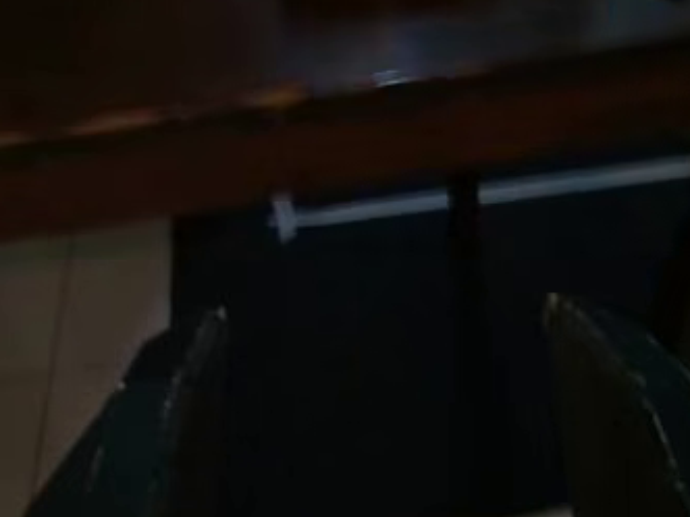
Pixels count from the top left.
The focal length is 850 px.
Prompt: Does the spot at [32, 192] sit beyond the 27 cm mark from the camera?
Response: yes

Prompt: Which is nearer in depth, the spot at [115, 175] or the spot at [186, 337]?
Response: spot at [186, 337]

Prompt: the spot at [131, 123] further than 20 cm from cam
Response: yes

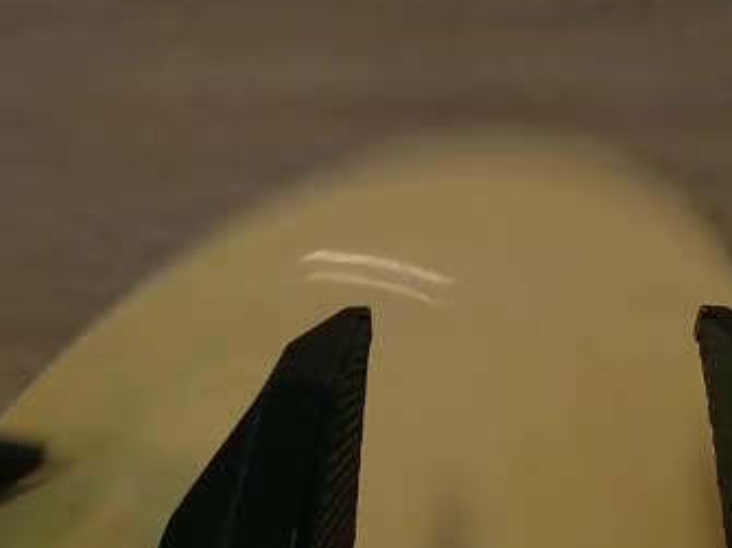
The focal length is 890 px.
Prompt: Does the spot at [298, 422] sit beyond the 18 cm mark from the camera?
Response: no

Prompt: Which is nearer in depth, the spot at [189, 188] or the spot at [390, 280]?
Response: spot at [390, 280]

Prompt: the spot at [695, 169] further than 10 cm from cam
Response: yes

